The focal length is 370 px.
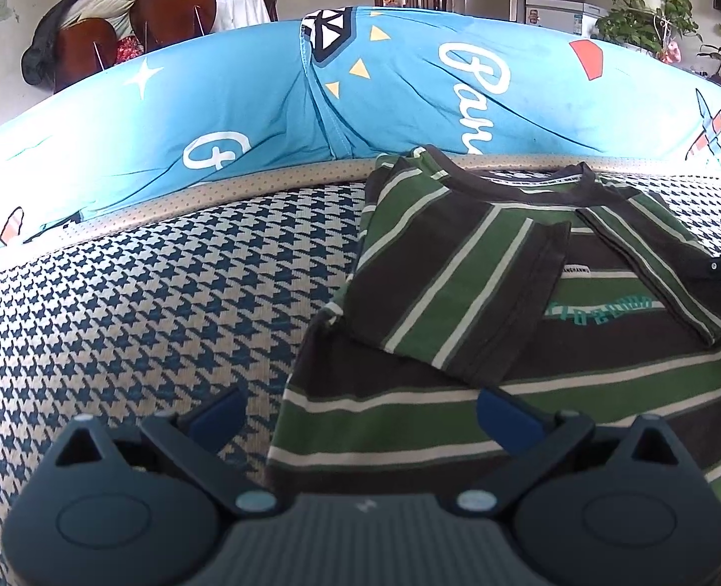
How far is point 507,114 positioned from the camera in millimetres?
373

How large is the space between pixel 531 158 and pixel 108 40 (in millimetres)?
1634

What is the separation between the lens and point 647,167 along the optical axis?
0.38 meters

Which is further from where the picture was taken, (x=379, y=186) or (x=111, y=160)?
(x=111, y=160)

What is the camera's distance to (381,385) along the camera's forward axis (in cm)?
19.2

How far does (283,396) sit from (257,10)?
1922 mm

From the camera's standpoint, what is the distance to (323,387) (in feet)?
0.63

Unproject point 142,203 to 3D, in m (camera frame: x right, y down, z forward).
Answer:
(-0.242, -0.101, 0.356)

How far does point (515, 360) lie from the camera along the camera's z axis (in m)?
0.20

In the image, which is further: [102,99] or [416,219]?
[102,99]

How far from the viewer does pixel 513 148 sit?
0.39m

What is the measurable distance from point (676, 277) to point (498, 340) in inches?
7.80

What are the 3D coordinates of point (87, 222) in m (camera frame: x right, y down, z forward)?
(-0.319, -0.084, 0.344)

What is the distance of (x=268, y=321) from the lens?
0.781 ft

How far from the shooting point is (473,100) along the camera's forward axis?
364 mm

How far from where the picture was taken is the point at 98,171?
343 millimetres

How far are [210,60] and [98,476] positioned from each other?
40.0 cm

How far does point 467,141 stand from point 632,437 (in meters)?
0.38

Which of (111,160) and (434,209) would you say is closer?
(434,209)

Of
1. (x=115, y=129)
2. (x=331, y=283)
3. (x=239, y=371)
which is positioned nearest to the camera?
(x=239, y=371)

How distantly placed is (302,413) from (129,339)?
0.15 meters

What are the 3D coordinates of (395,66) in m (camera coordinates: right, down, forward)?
(0.036, -0.239, 0.340)

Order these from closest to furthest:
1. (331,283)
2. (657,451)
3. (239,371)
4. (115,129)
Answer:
1. (657,451)
2. (239,371)
3. (331,283)
4. (115,129)
